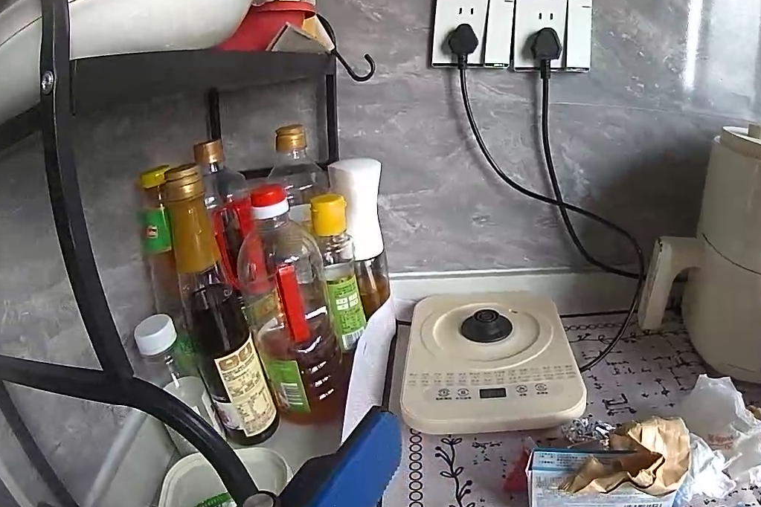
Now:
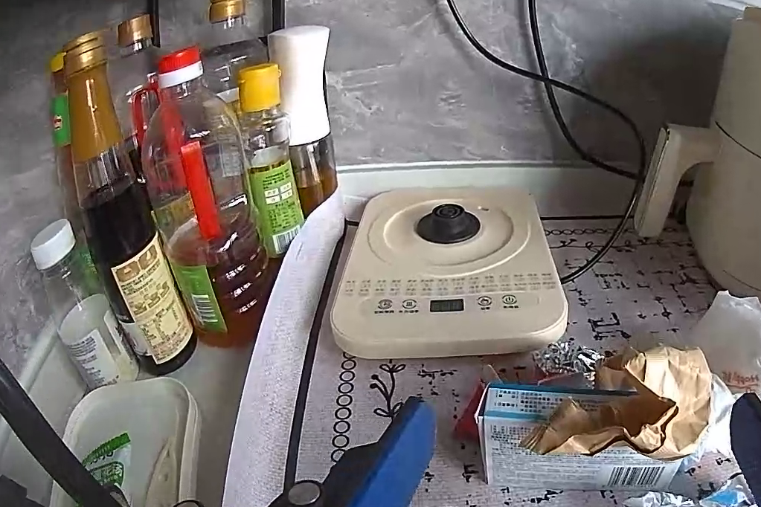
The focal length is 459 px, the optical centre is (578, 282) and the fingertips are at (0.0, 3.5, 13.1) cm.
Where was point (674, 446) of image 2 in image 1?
[662, 483]
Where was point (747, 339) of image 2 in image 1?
[723, 409]
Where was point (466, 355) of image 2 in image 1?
[510, 430]
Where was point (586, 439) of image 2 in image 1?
[603, 481]
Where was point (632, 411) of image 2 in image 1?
[633, 462]
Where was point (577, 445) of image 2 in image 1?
[597, 486]
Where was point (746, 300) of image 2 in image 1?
[720, 380]
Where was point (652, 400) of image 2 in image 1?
[647, 454]
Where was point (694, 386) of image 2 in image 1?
[677, 444]
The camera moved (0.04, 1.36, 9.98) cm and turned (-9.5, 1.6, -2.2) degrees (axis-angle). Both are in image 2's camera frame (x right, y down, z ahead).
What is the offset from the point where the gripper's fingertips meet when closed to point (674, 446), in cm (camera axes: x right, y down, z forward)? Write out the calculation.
Same point in image 1: (662, 483)
Lens distortion: too large to triangulate
Depth by eye ≈ 18.2 cm
Right of the camera ≈ 4.0 cm
Down from the camera ≈ 7.0 cm
Offset = (right, down, depth) − fingertips = (4.0, 7.0, 18.2) − (0.0, 3.5, 13.1) = (4.0, 3.5, 5.1) cm
Between the fingers? no
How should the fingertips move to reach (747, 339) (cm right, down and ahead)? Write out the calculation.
Same point in image 1: (723, 409)
Lens distortion: small
Corrected for the turn = (723, 409) rotated by (9.5, -1.6, 2.2) degrees = (701, 334)
Parallax in x = 701 − 747 = -46 px
Pixels from centre = 701 − 578 = 123 px
Depth = (focal length × move right − pixels from centre × move ahead) / parallax = (459 × 0.04 − 123 × 9.98) / (-46) = (18.36 − 1227.54) / (-46) = -1209.18 / (-46) = 26.3 cm
Right of the camera ≈ 10.3 cm
Down from the camera ≈ 3.5 cm
Offset = (right, down, depth) − fingertips = (10.3, 3.5, 26.3) − (0.0, 3.5, 13.1) = (10.3, 0.0, 13.2) cm
Between the fingers? no
